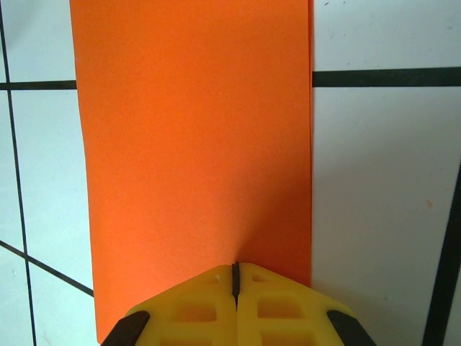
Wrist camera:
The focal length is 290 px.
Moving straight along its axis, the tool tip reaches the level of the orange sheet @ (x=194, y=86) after one inch.
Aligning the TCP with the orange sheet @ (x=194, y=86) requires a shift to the left.
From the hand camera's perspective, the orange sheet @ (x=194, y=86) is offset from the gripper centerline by two inches up.
